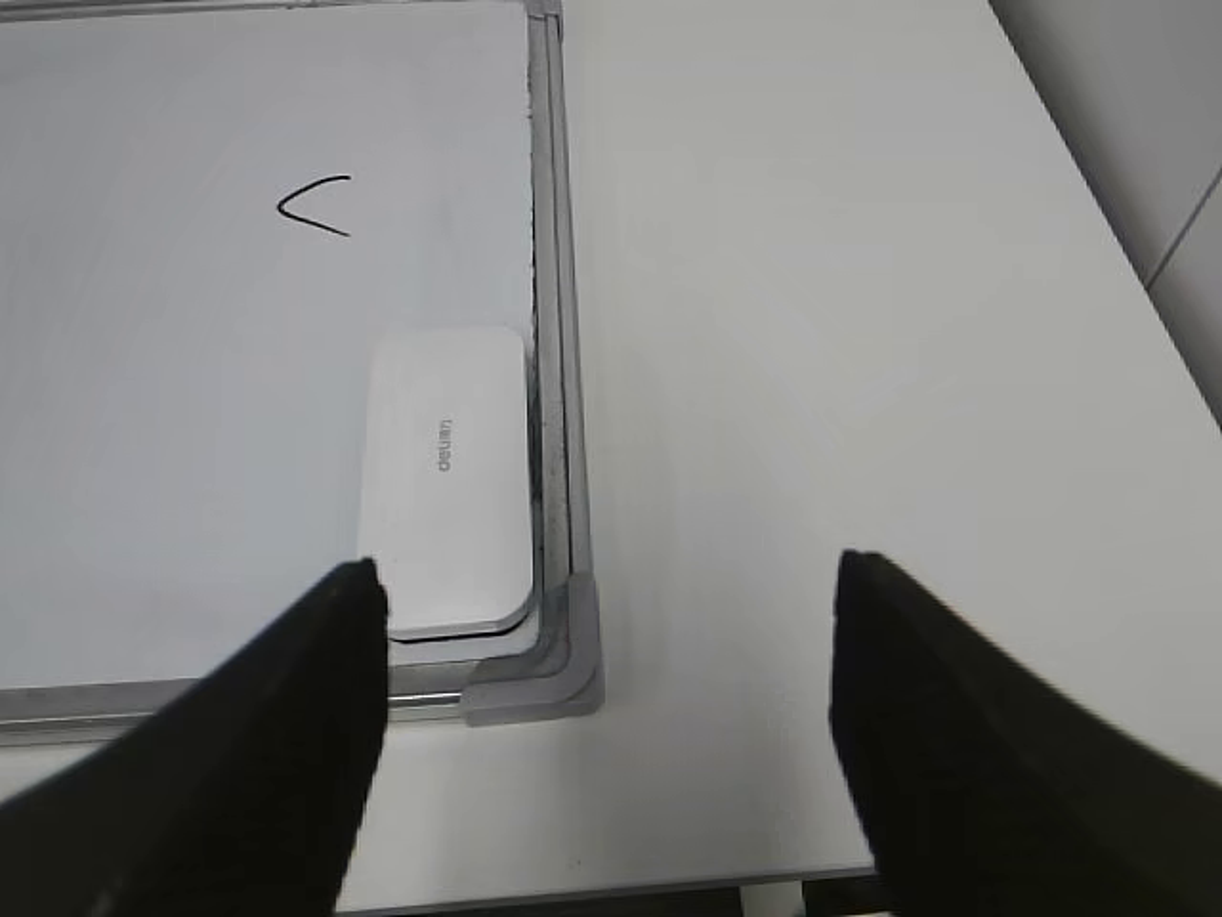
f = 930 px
I'm about to grab the eraser. How wide is it, in cm? Tell me briefly. -> Side to side, the width of the eraser is about 6cm.
